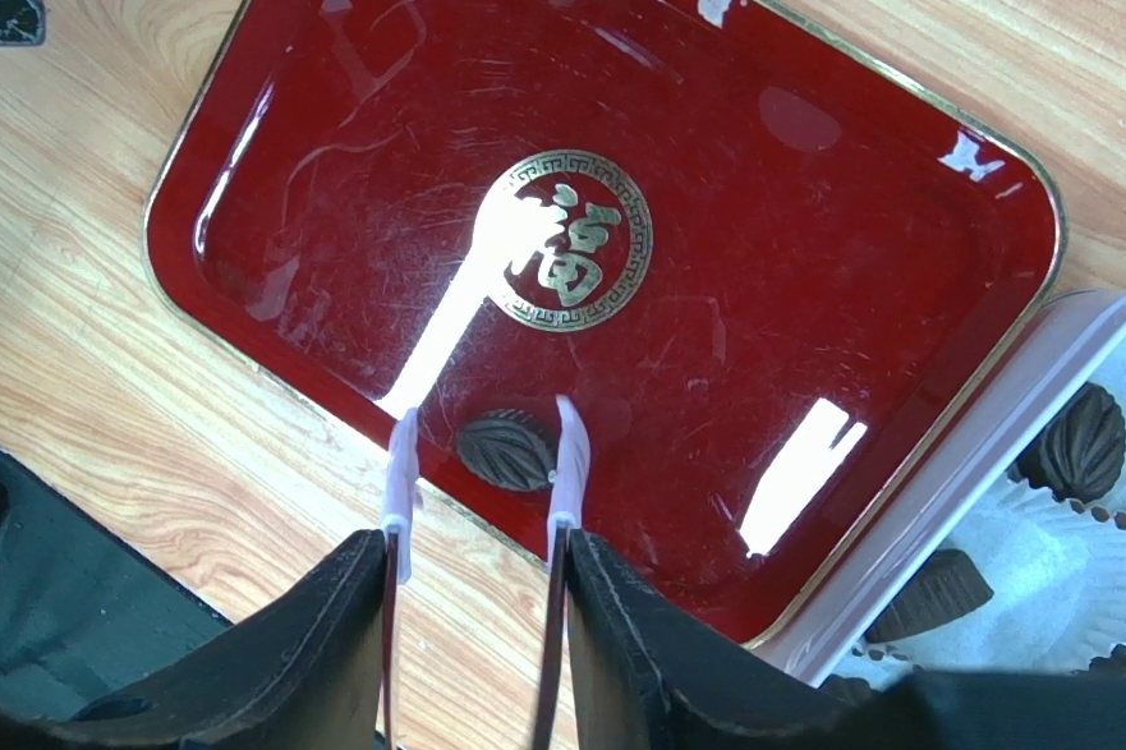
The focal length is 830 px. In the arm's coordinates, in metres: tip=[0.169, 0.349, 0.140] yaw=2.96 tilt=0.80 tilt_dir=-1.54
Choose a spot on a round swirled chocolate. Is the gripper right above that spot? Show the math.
Round swirled chocolate: pixel (504, 442)
Where the gripper would land: (550, 476)
Error right in the picture ≈ -0.014 m
Error up in the picture ≈ 0.011 m
Picture right, in the arm's axes = (cos(yaw), sin(yaw)) = (cos(2.96), sin(2.96)) = (-0.984, 0.181)
Picture up, in the arm's axes = (-sin(yaw), cos(yaw)) = (-0.181, -0.984)
Move = error right * picture right + error up * picture up = -0.014 * (-0.984, 0.181) + 0.011 * (-0.181, -0.984) = (0.012, -0.013) m
New position = tip + move = (0.169, 0.349) + (0.012, -0.013) = (0.181, 0.336) m
Length of the move = sqrt(0.012^2 + (-0.013)^2) = 0.018 m
Lined up (within 0.02 m)? 0.018 < 0.02, so yes
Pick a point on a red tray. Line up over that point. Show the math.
Red tray: pixel (771, 295)
Where the gripper would land: (550, 476)
Error right in the picture ≈ 0.064 m
Error up in the picture ≈ 0.054 m
Picture right, in the arm's axes = (cos(yaw), sin(yaw)) = (cos(2.96), sin(2.96)) = (-0.984, 0.181)
Picture up, in the arm's axes = (-sin(yaw), cos(yaw)) = (-0.181, -0.984)
Move = error right * picture right + error up * picture up = 0.064 * (-0.984, 0.181) + 0.054 * (-0.181, -0.984) = (-0.073, -0.042) m
New position = tip + move = (0.169, 0.349) + (-0.073, -0.042) = (0.096, 0.307) m
Length of the move = sqrt((-0.073)^2 + (-0.042)^2) = 0.084 m
Lined up before moving (within 0.02 m)? 0.084 >= 0.02, so no
